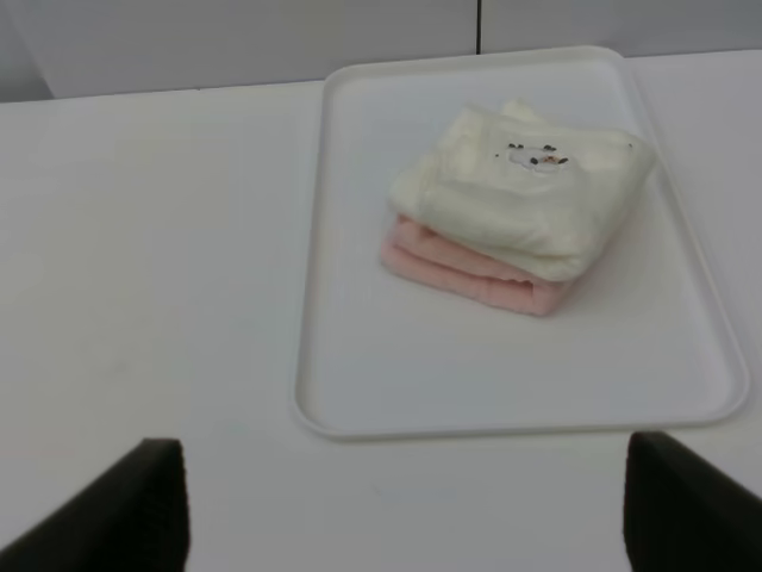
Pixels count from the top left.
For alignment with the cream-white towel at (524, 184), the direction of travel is right.
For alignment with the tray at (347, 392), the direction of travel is left.
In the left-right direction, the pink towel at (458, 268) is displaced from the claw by 5.5 centimeters to the right.
